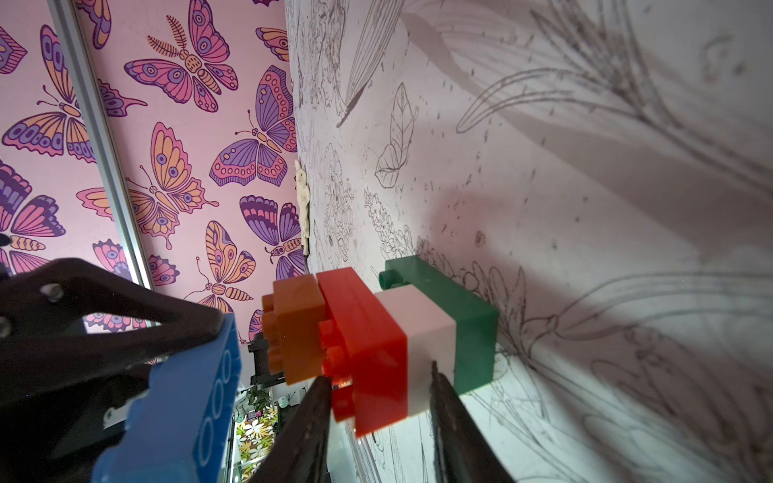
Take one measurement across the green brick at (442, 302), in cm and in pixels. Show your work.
True size ≈ 6.5 cm
Edges: (409, 256), (493, 372)
Size in the image = √((493 − 409)² + (372 − 256)²) = 143 px
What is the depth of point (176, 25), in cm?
56.0
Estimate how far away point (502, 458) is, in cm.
11.0
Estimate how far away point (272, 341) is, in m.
0.11
